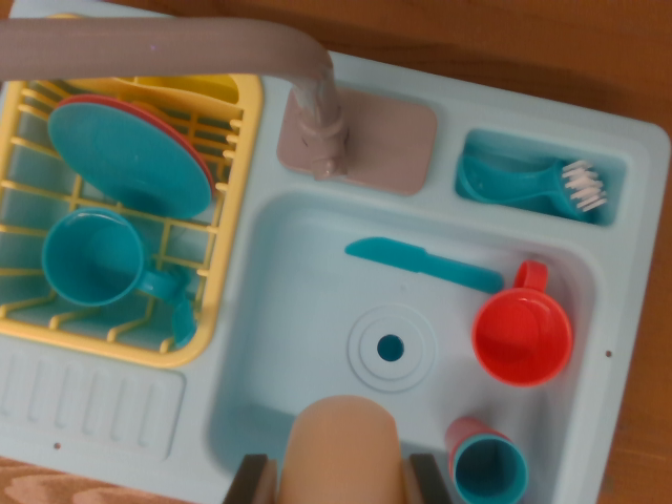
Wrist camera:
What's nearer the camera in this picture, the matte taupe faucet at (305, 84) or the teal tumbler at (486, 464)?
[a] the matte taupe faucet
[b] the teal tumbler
[a] the matte taupe faucet
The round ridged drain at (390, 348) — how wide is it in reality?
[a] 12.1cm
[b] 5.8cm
[b] 5.8cm
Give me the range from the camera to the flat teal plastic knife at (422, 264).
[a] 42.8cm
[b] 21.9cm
[a] 42.8cm
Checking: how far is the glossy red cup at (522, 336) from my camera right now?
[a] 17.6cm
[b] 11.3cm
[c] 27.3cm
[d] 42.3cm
[d] 42.3cm
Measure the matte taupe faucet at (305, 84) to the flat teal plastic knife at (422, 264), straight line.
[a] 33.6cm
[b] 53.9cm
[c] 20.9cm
[c] 20.9cm
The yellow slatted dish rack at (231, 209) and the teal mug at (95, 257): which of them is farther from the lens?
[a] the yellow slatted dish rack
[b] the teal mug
[b] the teal mug
